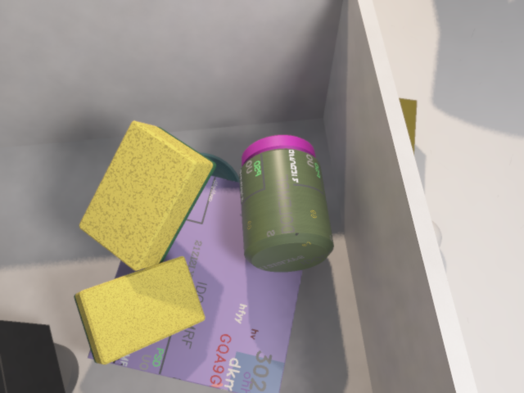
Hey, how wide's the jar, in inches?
2.9 in.

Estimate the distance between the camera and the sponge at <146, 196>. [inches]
14.2 in.

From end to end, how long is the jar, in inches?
4.9 in.

